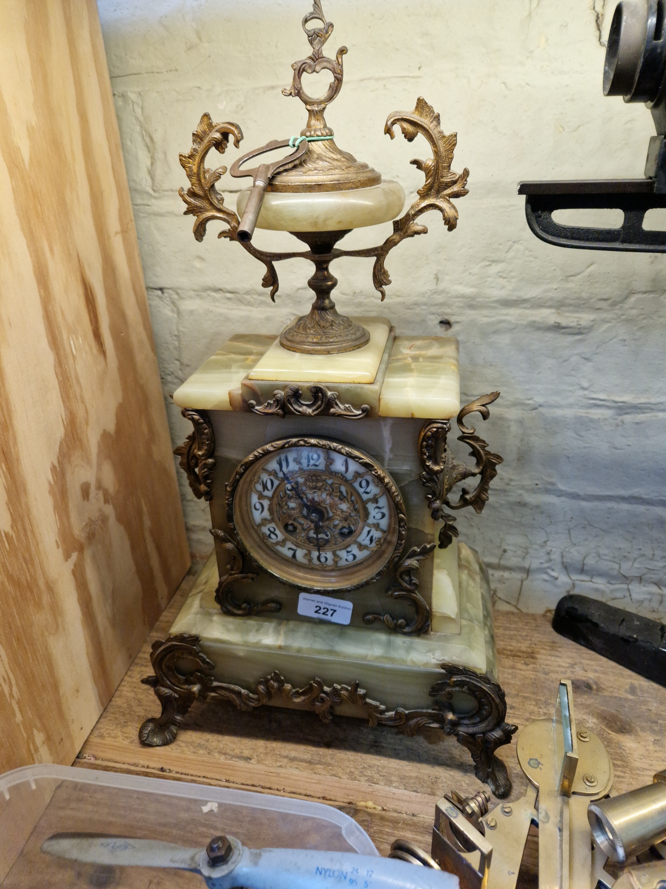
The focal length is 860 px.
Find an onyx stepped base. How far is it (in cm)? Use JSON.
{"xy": [333, 685], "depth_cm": 58.7}
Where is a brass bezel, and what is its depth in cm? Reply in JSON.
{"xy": [302, 571], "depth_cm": 58.3}
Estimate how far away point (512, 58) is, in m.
0.57
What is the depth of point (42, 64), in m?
0.55
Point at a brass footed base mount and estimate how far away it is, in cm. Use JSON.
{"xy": [322, 700], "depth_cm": 59.1}
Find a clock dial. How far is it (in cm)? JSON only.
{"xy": [316, 512], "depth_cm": 55.6}
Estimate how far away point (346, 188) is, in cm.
49.5
